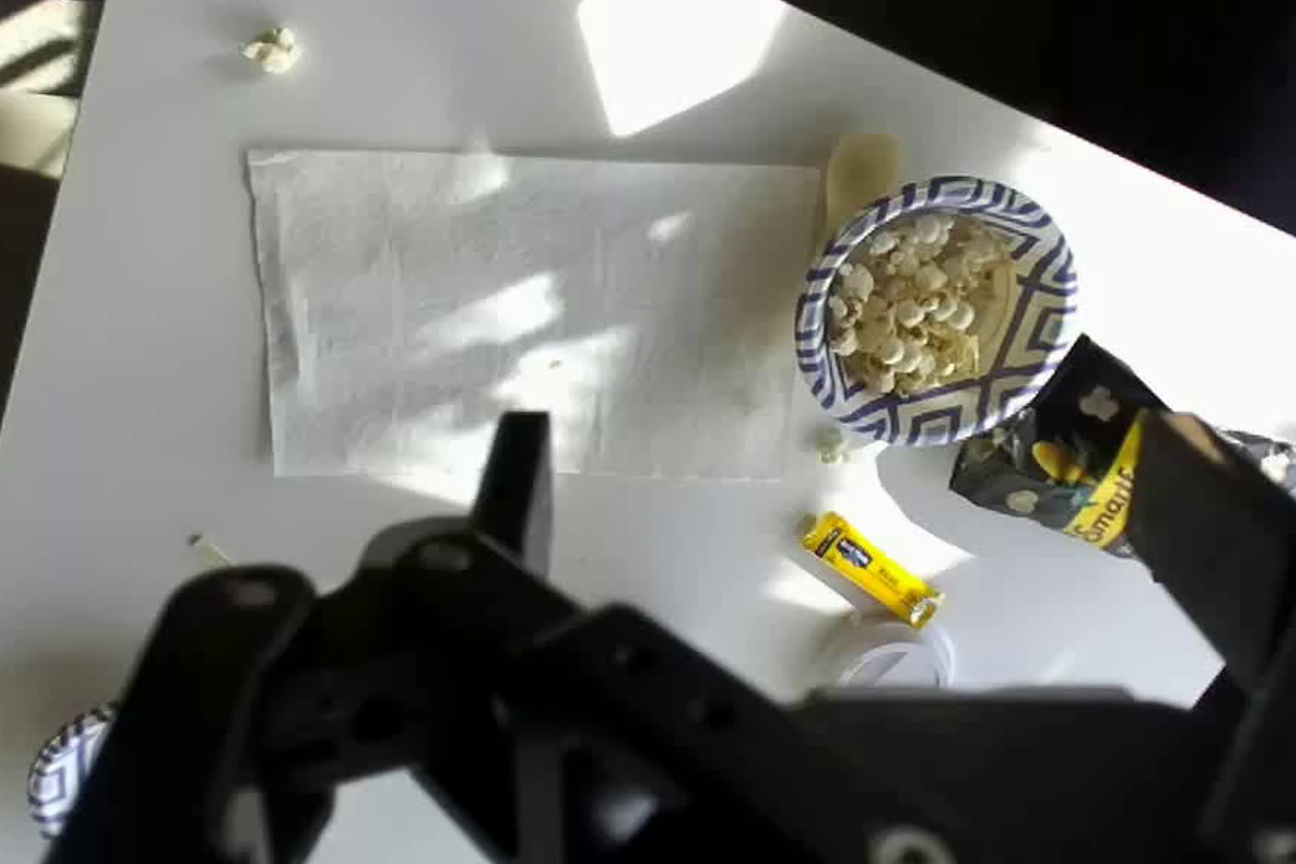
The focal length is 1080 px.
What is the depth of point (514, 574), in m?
0.112
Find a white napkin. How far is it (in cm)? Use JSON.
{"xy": [539, 311], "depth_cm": 56.9}
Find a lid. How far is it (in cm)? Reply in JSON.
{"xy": [893, 658], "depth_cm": 68.7}
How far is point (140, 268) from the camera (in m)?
0.538
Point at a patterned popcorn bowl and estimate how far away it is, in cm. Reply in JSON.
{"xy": [1040, 311], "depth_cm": 57.7}
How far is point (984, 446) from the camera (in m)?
0.616
